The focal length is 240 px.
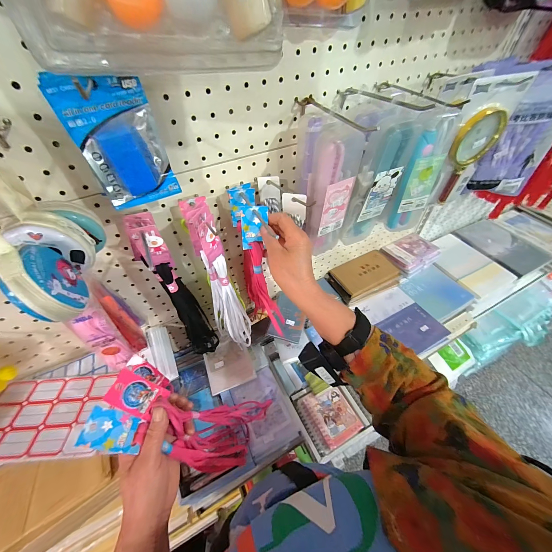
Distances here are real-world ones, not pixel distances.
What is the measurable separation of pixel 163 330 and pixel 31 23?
44.8 centimetres

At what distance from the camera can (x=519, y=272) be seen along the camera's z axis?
0.797 meters

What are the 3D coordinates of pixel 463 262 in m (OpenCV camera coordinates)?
(0.665, -0.049, 0.855)

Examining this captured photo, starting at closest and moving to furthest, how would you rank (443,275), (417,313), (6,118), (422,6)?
(6,118) < (422,6) < (417,313) < (443,275)

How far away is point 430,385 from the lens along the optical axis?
11.86 inches

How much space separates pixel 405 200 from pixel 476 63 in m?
0.318

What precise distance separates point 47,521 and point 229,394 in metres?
0.296

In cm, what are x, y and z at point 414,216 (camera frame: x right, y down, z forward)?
(25.9, -11.1, 45.0)

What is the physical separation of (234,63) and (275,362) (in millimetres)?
549

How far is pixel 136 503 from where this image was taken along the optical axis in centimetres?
25.9

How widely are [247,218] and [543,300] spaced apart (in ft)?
4.285

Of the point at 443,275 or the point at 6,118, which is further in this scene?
the point at 443,275

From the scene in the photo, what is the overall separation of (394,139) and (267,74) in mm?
183

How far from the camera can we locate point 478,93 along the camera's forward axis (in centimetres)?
35.7

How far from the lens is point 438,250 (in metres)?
0.732

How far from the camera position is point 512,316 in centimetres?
91.3

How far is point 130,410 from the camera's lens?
0.971ft

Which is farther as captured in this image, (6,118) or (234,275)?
(234,275)

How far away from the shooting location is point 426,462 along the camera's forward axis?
237 mm

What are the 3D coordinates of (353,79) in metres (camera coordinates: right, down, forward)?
(0.117, -0.297, 0.364)

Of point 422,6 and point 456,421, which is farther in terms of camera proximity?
point 422,6

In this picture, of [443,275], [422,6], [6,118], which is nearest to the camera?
[6,118]

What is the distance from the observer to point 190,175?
1.129 ft
